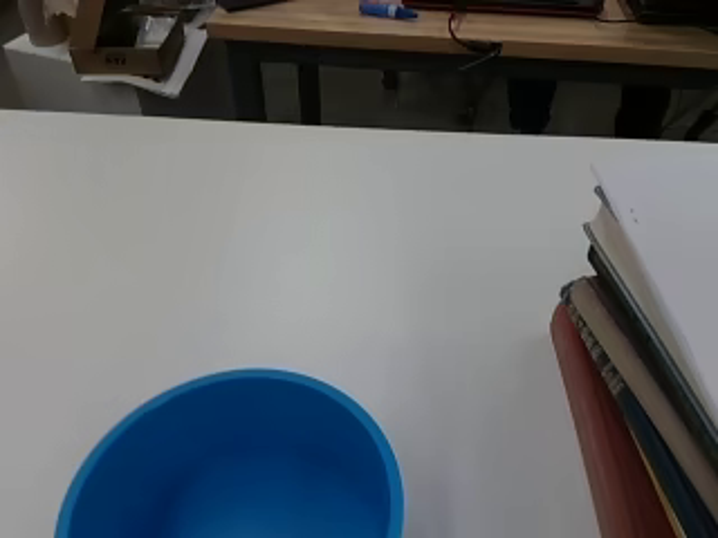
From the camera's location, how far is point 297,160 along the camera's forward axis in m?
0.715

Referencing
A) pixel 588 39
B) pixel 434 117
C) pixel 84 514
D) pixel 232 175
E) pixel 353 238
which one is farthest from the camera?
pixel 434 117

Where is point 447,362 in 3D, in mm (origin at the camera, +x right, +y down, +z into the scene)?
(65, 71, 519)

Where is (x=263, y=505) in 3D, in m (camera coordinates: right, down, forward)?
(-0.061, 0.146, 0.421)

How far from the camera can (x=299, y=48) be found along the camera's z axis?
1.232 meters

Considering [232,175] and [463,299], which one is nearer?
[463,299]

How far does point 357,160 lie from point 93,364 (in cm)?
33.5

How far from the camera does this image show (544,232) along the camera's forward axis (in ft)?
2.064

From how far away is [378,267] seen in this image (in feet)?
1.954

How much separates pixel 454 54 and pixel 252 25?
35.7 centimetres

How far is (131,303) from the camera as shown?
1.856ft

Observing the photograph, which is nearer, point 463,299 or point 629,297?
point 629,297

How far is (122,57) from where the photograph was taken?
4.858 feet

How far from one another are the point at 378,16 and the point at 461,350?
33.93 inches

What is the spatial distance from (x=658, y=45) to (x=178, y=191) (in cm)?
86.8

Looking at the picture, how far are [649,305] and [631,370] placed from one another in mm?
48

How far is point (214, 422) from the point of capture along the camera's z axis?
1.362ft

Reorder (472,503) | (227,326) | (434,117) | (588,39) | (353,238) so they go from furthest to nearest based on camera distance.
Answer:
(434,117)
(588,39)
(353,238)
(227,326)
(472,503)

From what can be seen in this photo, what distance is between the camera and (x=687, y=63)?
1151mm

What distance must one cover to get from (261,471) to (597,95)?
2.126 m

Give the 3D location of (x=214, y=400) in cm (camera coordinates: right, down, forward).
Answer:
(-8.8, 7.8, 40.6)

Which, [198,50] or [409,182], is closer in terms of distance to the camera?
[409,182]

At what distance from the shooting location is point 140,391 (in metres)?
0.500
